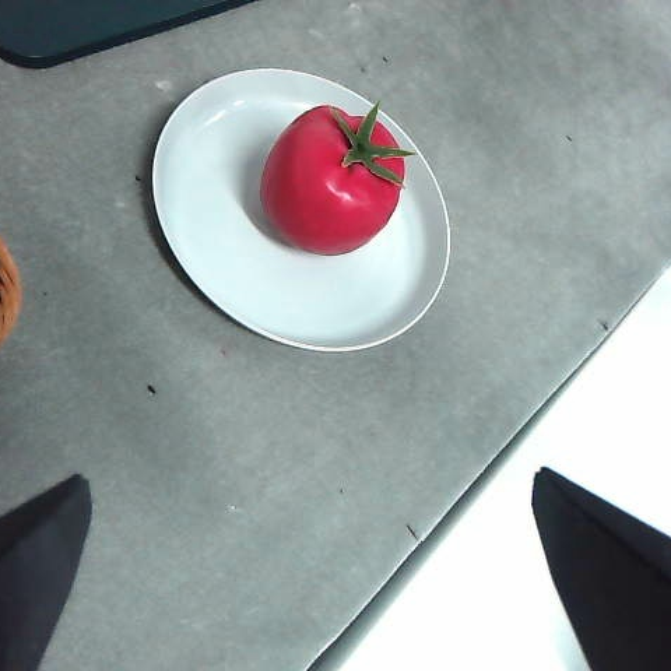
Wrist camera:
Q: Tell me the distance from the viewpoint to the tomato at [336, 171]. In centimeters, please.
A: 33.1 cm
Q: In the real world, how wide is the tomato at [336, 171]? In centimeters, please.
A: 7.5 cm
